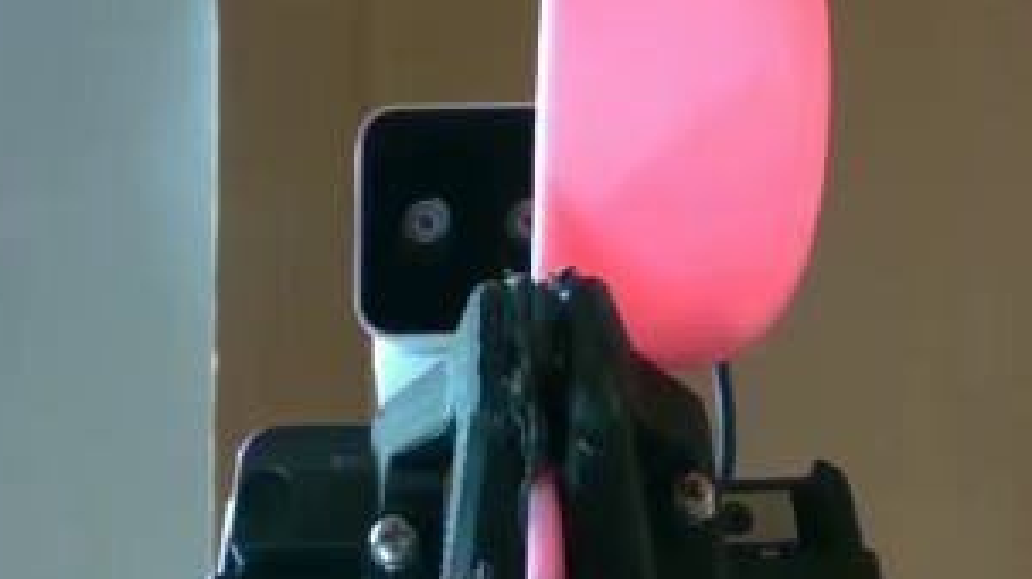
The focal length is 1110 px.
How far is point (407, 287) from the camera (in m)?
0.190
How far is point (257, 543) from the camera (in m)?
0.160
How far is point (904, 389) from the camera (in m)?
0.862
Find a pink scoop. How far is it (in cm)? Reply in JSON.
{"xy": [679, 93], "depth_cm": 12.5}
